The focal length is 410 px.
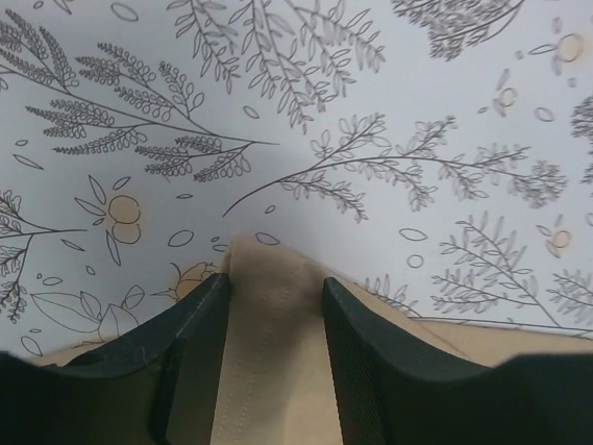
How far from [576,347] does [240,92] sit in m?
0.18

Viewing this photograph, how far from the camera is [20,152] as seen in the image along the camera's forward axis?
127 mm

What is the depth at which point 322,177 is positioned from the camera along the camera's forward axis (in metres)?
0.15

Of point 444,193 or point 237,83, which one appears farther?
point 444,193

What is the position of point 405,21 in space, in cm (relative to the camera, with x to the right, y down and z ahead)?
(3.5, -6.5, 13.6)

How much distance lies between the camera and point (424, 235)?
0.521 feet

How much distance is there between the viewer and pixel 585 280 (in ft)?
0.58

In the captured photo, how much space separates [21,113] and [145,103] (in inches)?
1.52

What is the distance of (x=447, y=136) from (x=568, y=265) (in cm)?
8.1

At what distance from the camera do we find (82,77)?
0.408 ft

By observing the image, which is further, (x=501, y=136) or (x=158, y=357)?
(x=501, y=136)

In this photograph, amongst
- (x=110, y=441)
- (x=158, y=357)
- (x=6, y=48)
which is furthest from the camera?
(x=6, y=48)

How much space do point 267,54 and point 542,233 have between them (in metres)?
0.13

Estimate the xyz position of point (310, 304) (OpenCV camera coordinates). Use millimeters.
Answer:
(5, 31, 152)

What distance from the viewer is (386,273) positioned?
16.1cm

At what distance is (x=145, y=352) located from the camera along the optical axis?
3.02 inches

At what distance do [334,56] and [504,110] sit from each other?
2.58 inches

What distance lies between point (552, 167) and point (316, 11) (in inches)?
4.16

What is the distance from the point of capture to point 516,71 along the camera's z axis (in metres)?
0.15

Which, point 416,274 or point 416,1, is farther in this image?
point 416,274

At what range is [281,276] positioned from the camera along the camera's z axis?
0.15 metres

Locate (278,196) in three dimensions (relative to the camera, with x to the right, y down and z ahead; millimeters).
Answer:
(-6, -9, 145)

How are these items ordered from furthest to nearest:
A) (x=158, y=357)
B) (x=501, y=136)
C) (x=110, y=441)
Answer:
1. (x=501, y=136)
2. (x=158, y=357)
3. (x=110, y=441)
